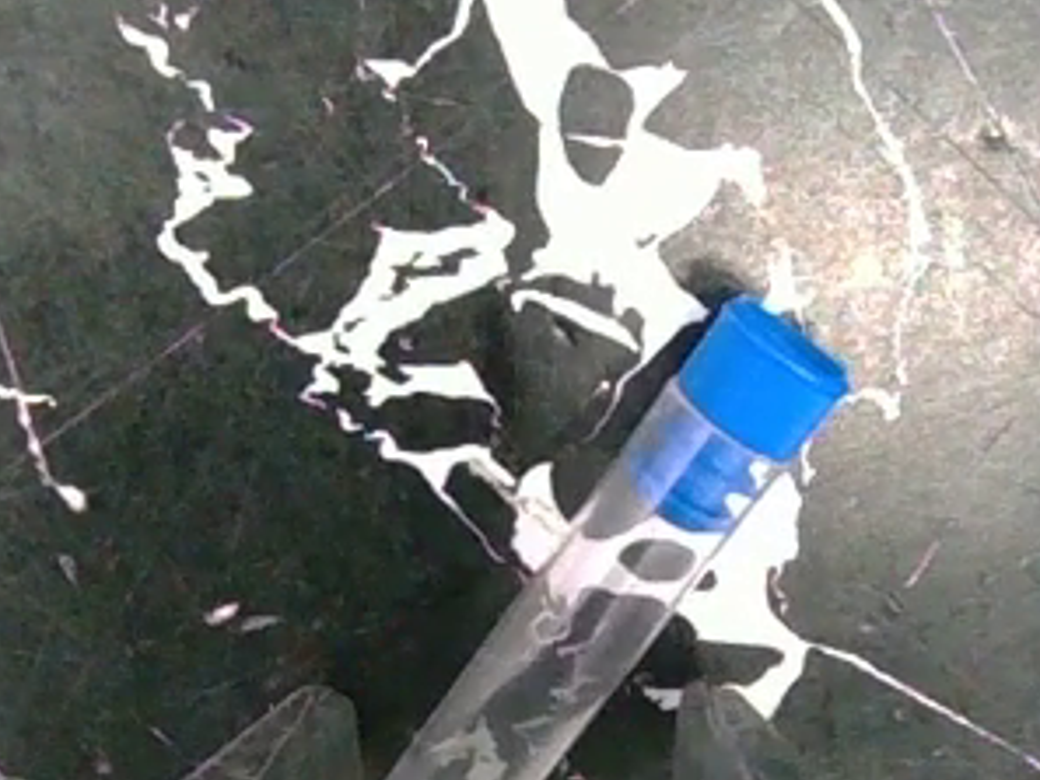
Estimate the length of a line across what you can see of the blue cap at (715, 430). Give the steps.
True span ≈ 2.0 cm
Endpoints: (653, 503), (799, 333)
Span in pixels = √((799 − 653)² + (503 − 333)²) = 224 px
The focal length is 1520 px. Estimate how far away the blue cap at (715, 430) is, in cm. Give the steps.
Distance from the camera = focal length × true span ÷ span in pixels = 1520 × 2.0 ÷ 224 = 13.6 cm
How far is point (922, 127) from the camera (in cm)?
13.2
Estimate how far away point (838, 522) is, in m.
0.148
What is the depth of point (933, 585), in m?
0.152
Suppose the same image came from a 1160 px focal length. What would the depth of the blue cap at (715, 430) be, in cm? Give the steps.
Distance from the camera = focal length × true span ÷ span in pixels = 1160 × 2.0 ÷ 224 = 10.4 cm
